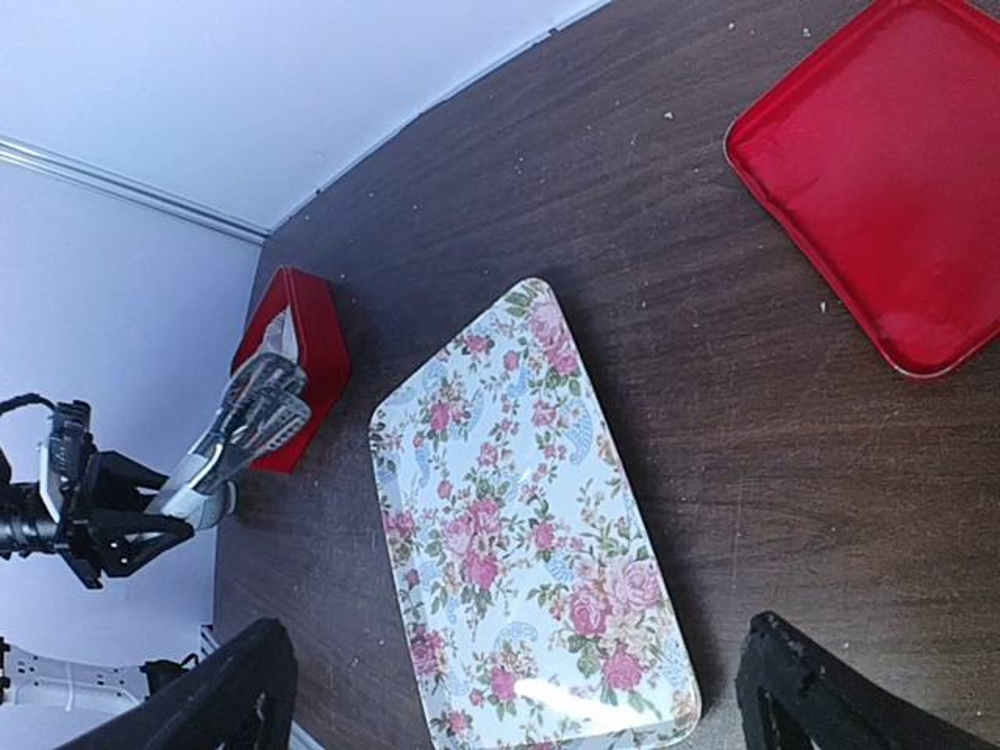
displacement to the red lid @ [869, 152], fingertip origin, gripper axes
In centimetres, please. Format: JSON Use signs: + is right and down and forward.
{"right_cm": 18.8, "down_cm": -10.6, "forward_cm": 18.3}

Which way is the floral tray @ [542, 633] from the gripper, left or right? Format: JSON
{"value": "right"}

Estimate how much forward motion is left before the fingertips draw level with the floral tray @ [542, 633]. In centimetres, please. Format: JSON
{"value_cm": 14.4}

